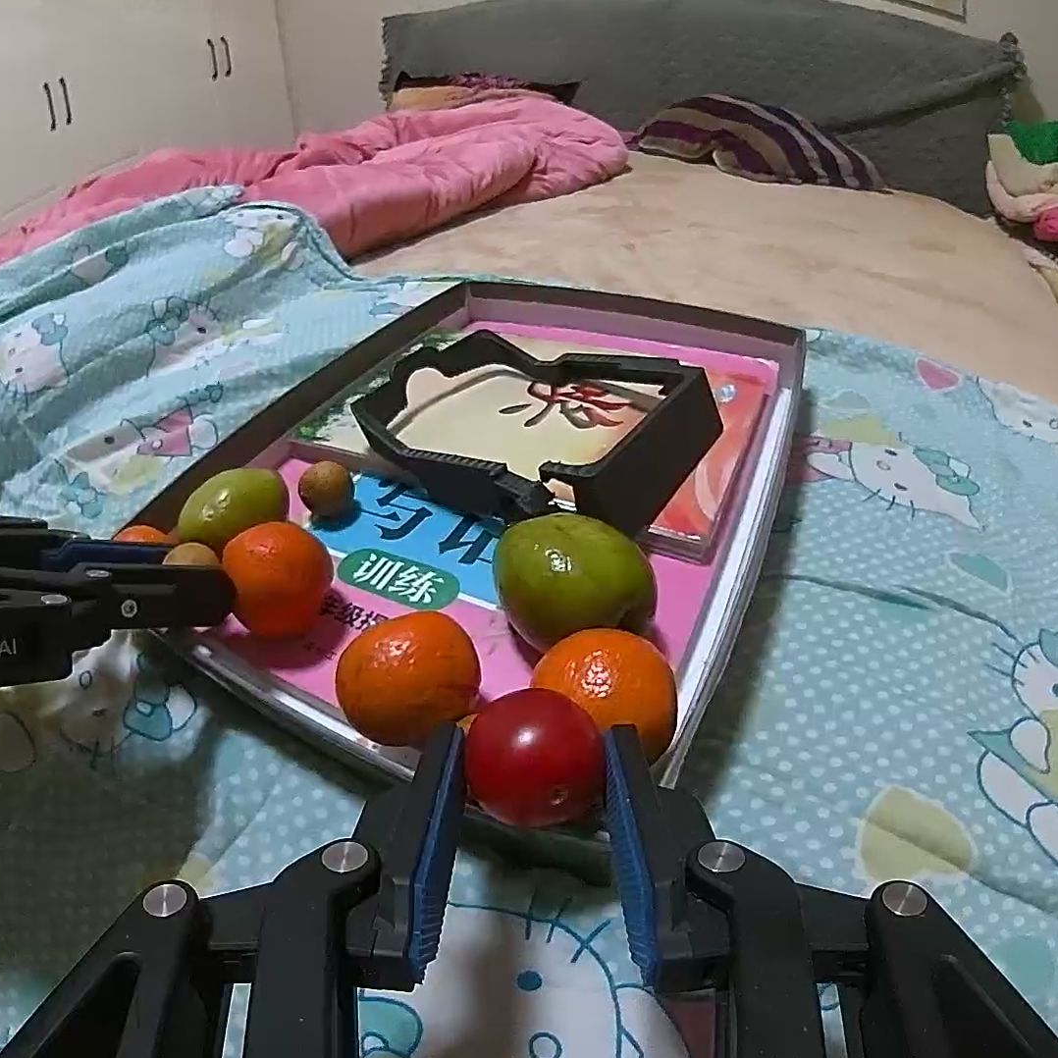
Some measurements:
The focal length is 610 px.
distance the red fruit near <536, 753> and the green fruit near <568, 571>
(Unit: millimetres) 68 mm
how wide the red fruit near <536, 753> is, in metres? 0.026 m
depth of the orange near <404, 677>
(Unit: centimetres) 14.2 cm
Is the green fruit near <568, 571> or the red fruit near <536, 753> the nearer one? the red fruit
